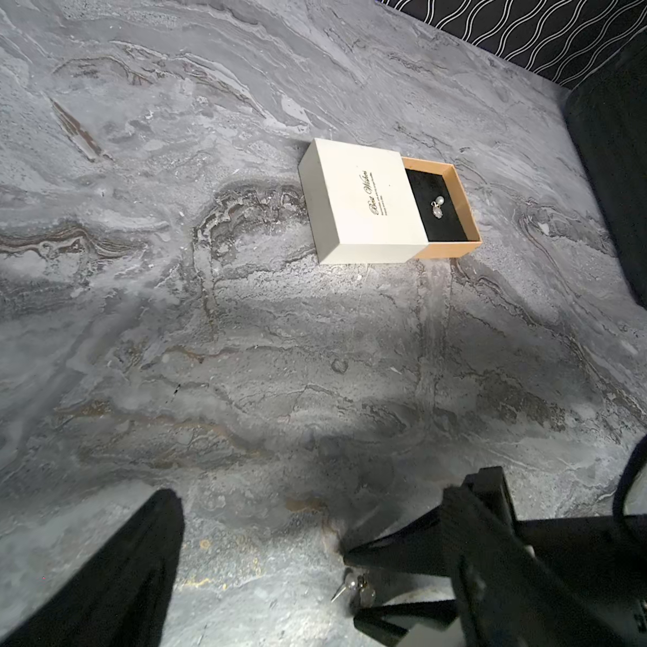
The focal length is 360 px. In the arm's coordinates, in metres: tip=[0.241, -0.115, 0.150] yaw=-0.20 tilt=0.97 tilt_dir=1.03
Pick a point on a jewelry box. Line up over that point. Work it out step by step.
Jewelry box: pixel (363, 202)
Going straight down, the gripper lands at: (208, 494)
Offset right in the picture ≈ 0.094 m
Offset up in the picture ≈ 0.201 m
Picture right, in the arm's axes = (cos(yaw), sin(yaw)) = (cos(-0.20), sin(-0.20)) = (0.980, -0.199)
Picture up, in the arm's axes = (-sin(yaw), cos(yaw)) = (0.199, 0.980)
Move = offset right * picture right + offset up * picture up = 0.094 * (0.980, -0.199) + 0.201 * (0.199, 0.980) = (0.132, 0.178) m
New position = tip + move = (0.241, -0.115) + (0.132, 0.178) = (0.373, 0.063) m
Distance to move = sqrt(0.132^2 + 0.178^2) = 0.222 m
Lined up to begin with (within 0.02 m)? 0.222 >= 0.02, so no
